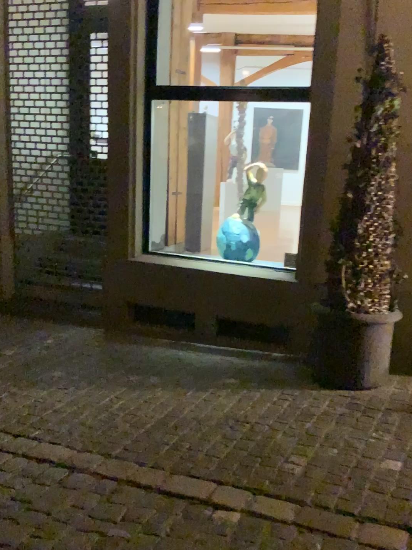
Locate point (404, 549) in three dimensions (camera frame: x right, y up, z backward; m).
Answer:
(0.78, -1.07, -2.33)

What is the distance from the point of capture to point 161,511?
2.61m

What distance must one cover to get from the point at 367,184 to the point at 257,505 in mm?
2150

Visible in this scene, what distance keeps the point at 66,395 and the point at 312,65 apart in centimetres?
286

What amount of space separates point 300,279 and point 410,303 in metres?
0.85

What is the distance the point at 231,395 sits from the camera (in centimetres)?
383

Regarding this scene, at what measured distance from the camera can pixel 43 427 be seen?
3451 millimetres

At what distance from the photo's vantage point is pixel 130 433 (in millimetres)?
3374

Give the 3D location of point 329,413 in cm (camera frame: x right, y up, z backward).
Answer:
(73, -81, -355)

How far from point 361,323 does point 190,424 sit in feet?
4.19

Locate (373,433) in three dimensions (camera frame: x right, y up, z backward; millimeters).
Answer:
(912, -864, -3281)

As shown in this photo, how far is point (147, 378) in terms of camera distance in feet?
13.7

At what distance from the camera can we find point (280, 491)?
108 inches

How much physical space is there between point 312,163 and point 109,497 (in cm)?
288

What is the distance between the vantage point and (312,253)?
4651 mm

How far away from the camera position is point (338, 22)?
4307 millimetres

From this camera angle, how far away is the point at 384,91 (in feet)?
12.3
